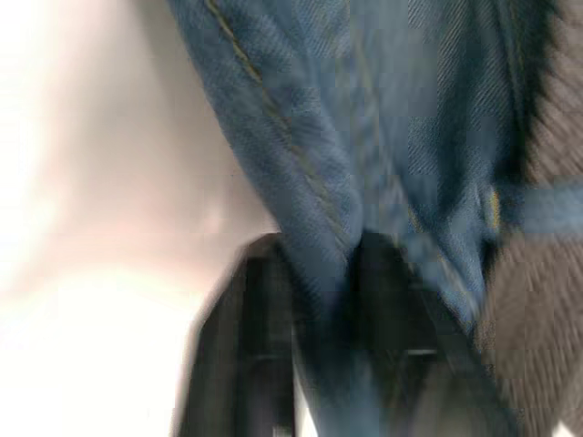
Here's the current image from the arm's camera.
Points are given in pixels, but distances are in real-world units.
distance between the spot at pixel (257, 33) and the spot at pixel (318, 277) = 2 in
camera depth of the spot at pixel (272, 264) = 3 in
camera range to the spot at pixel (267, 254) = 3 in
the spot at pixel (318, 277) z-depth = 3 in
